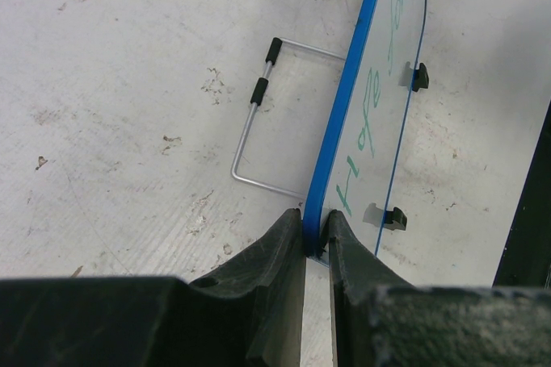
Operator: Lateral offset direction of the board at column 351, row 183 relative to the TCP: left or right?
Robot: right
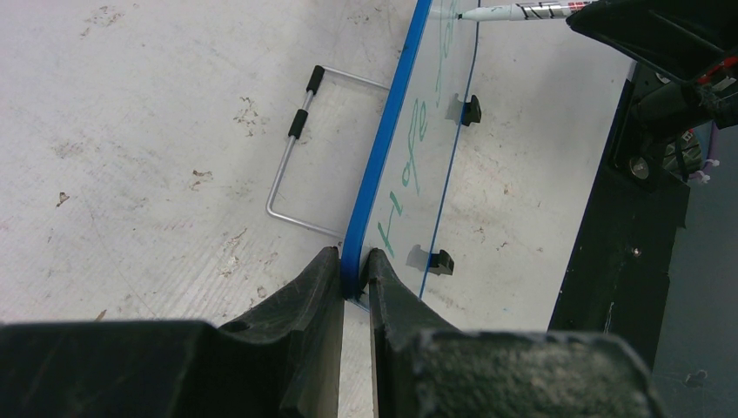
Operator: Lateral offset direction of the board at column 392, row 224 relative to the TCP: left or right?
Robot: right
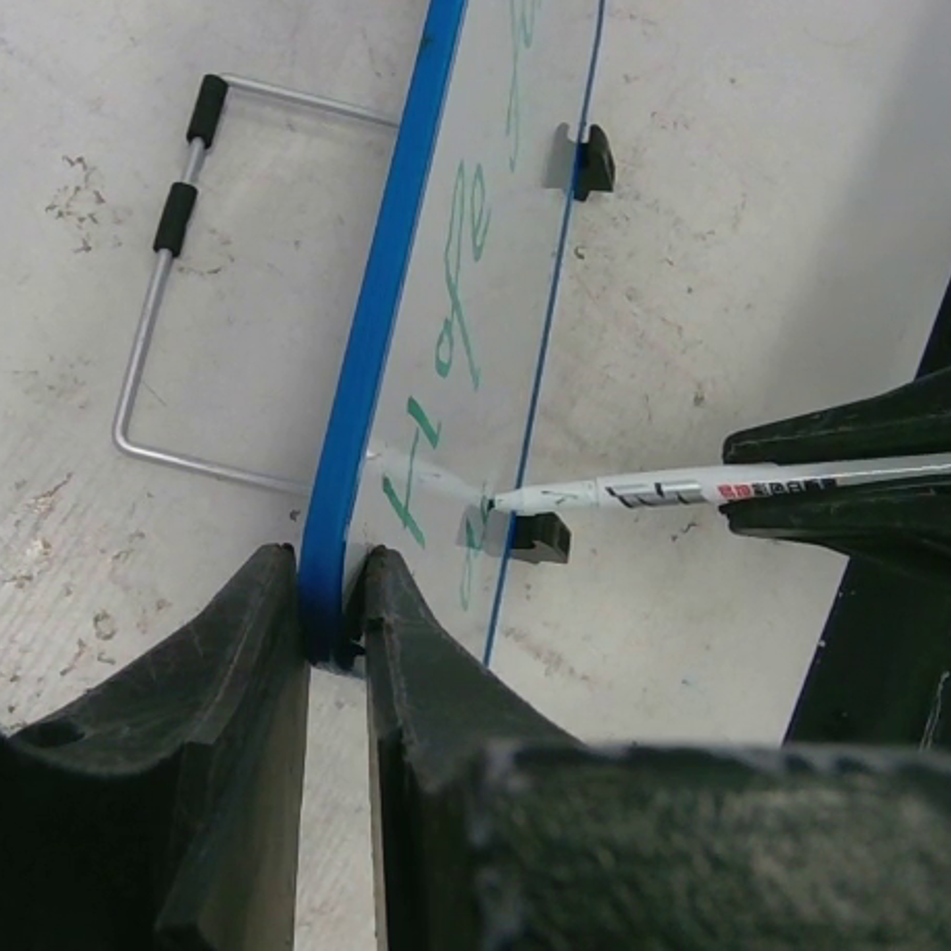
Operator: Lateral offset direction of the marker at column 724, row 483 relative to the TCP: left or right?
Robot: right
